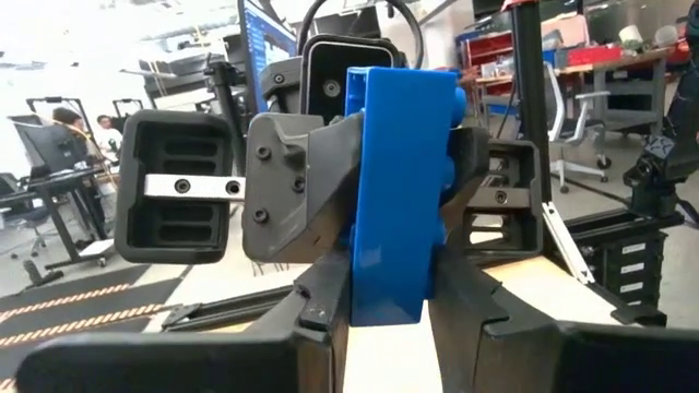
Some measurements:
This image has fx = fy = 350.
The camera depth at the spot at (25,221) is 368.1 centimetres.
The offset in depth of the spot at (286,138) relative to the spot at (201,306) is -58.5 centimetres.
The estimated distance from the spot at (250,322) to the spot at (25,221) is 442.0 centimetres.
